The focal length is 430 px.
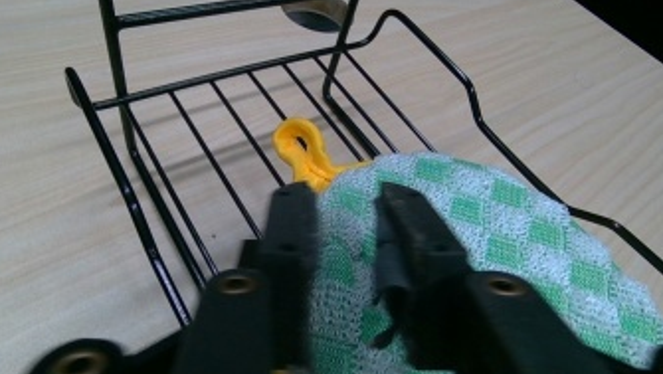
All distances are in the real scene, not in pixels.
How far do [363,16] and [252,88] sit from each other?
0.111m

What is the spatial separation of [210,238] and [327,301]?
0.314 feet

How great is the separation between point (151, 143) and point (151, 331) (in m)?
0.087

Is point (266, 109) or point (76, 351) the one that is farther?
point (266, 109)

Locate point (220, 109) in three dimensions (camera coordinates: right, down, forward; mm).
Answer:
(-56, -39, 214)

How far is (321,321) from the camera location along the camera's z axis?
3.48 inches

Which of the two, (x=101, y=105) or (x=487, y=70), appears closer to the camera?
(x=101, y=105)

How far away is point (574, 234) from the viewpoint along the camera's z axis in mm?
113

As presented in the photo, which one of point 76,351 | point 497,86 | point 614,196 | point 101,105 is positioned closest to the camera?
point 76,351

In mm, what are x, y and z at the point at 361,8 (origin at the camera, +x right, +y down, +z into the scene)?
(20, -123, 301)

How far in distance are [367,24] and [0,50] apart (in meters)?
0.210

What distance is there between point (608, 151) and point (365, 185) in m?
0.230

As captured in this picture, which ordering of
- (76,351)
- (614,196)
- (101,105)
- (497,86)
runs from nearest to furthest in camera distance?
(76,351)
(101,105)
(614,196)
(497,86)

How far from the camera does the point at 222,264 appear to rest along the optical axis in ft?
0.549

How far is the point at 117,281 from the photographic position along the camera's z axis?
0.153 metres

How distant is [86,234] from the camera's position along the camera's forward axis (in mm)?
160

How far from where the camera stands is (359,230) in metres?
0.100

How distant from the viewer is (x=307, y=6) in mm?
286

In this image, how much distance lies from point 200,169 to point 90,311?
0.244 feet

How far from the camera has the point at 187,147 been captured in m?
0.196

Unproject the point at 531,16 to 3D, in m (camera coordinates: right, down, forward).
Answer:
(0.159, -0.136, 0.355)

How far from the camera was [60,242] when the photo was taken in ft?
0.510

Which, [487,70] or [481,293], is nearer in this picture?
[481,293]
